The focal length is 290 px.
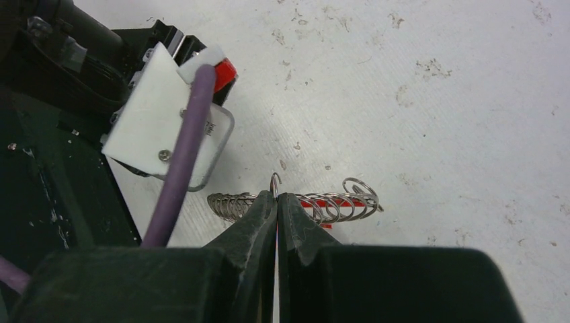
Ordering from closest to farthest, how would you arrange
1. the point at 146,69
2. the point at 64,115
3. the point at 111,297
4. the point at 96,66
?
the point at 111,297 → the point at 146,69 → the point at 96,66 → the point at 64,115

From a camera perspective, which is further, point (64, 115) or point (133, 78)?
point (64, 115)

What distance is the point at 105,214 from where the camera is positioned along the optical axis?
29.0 centimetres

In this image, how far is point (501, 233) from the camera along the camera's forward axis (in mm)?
273

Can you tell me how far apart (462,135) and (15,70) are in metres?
0.349

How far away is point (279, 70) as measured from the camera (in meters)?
0.319

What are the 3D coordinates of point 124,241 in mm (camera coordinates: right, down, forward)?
(-155, 78, 283)

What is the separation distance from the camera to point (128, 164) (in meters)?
0.124

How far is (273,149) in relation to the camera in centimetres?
29.9

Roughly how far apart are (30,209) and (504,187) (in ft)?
1.551

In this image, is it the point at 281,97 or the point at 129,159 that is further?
the point at 281,97

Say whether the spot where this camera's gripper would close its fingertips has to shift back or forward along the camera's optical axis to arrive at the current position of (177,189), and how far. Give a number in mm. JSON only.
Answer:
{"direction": "back", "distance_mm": 59}

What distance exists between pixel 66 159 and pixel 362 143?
0.309 metres

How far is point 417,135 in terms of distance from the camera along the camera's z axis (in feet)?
0.974

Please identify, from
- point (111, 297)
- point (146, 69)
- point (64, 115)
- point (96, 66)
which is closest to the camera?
point (111, 297)

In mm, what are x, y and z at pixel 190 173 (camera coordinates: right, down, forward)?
(-29, 4, 93)

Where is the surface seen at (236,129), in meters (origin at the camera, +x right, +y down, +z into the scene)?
(-0.049, -0.033, 0.305)

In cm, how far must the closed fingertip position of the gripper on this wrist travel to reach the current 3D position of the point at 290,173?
14.4

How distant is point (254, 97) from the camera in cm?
31.2

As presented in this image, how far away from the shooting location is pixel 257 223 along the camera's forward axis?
0.096 meters

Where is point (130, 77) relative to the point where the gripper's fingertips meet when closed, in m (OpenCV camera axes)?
(-0.083, -0.065, 0.015)

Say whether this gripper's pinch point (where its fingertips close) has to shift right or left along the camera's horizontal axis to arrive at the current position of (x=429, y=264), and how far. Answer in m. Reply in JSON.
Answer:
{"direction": "right", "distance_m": 0.020}

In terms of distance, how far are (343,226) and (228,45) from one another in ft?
0.759

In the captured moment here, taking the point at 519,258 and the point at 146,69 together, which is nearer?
the point at 146,69

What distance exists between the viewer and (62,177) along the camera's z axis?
0.982 ft

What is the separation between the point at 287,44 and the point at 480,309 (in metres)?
0.330
